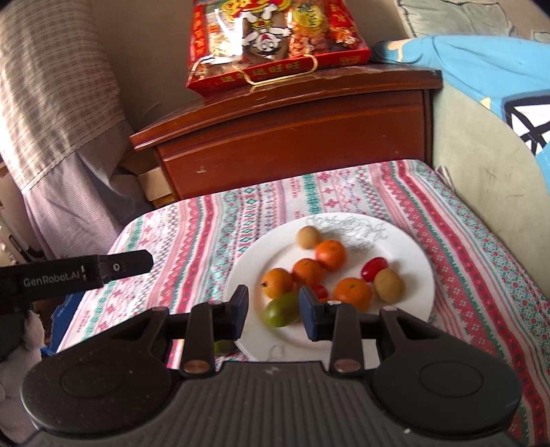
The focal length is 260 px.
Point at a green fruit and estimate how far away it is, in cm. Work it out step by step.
Pixel: (281, 309)
Edges: (278, 296), (285, 326)
Size in the image = sqrt((285 - 278)^2 + (326 - 296)^2) = 31 px
Actual size ≈ 2.7 cm
Depth = focal length * actual size / size in the image = 260 * 2.7 / 31 = 22.6 cm
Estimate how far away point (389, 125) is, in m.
0.34
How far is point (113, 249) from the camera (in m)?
0.41
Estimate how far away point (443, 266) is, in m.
0.22
